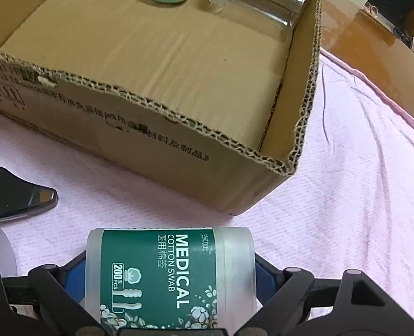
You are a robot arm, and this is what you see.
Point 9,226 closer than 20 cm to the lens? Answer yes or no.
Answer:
Yes.
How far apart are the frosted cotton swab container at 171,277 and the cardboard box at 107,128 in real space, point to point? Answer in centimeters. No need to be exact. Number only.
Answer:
8
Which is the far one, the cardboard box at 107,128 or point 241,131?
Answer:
point 241,131
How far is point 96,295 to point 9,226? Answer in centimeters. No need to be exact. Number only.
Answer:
10
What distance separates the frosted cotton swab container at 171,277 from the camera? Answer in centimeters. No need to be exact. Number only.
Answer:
11
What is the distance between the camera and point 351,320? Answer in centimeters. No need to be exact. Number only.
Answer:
6
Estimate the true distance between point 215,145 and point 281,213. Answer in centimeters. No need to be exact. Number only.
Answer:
10
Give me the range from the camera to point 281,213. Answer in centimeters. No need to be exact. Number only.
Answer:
19
